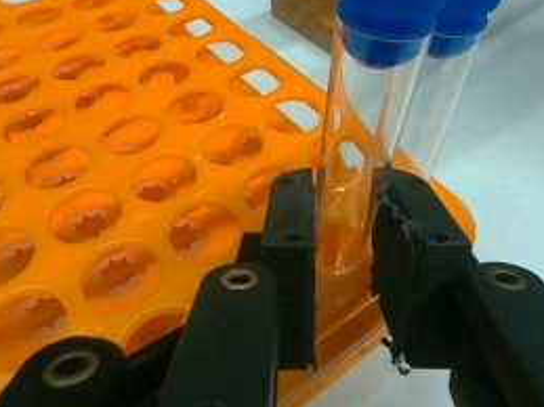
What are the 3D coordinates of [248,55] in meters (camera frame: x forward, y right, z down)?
(0.167, -0.008, -0.054)

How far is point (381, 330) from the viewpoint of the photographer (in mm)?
93

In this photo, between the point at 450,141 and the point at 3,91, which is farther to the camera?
the point at 450,141

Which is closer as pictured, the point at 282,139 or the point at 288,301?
the point at 288,301

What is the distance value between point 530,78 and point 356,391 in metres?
0.192

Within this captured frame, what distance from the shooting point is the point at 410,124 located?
81mm

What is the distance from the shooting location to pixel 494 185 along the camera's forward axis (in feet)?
0.612

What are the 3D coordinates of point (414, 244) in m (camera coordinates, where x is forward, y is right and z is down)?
(0.074, 0.024, 0.007)

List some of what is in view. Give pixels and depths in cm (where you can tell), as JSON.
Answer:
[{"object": "clear tube", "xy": [351, 152]}, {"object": "orange rack", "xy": [66, 152], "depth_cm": 13.9}]

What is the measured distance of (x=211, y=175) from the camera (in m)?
0.129

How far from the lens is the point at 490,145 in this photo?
7.94 inches

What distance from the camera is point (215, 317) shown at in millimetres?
64

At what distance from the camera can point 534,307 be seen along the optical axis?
62mm

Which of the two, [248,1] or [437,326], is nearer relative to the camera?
[437,326]

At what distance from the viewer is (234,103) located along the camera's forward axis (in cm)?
14.9

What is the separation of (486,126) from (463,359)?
167mm

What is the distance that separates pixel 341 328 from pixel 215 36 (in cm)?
12.9

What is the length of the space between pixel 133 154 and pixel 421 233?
9.2 centimetres
